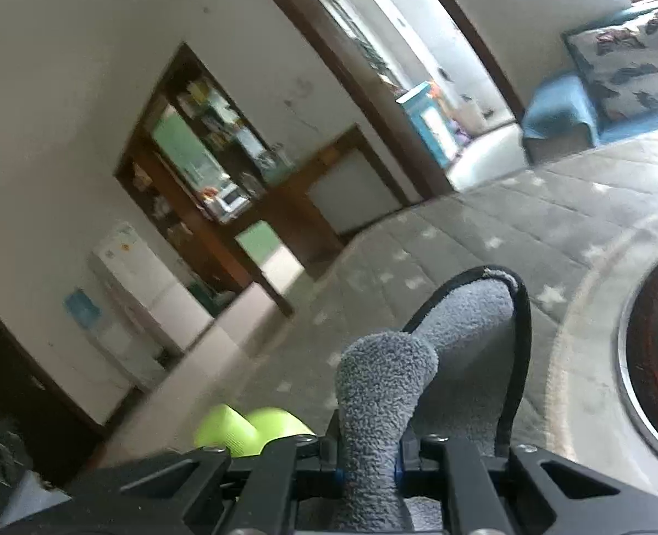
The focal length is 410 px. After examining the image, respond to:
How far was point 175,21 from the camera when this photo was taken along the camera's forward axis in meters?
2.519

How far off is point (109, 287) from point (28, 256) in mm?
1012

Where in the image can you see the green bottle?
(252, 430)

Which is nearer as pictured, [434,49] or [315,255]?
[315,255]

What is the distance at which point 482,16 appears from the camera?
64.46 inches

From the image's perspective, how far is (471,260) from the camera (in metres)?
0.421

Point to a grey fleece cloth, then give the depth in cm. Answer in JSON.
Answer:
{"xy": [385, 379], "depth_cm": 10.8}

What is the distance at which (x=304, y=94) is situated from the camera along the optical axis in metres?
2.498

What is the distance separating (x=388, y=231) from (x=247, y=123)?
2554 mm

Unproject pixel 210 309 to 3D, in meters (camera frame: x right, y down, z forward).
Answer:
(-1.337, 0.448, 4.472)

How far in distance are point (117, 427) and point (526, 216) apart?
446.7 cm

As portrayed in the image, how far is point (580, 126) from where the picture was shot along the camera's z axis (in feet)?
3.253

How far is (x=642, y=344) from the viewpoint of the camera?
0.198 m

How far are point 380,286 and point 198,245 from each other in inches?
168.34

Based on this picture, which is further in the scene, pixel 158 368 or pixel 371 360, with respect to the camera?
pixel 158 368

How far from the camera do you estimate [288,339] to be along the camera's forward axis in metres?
0.577

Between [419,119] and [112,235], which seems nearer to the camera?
[419,119]

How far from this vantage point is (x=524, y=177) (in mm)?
506

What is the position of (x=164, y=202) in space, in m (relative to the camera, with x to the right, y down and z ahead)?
(-1.871, -0.776, 4.374)
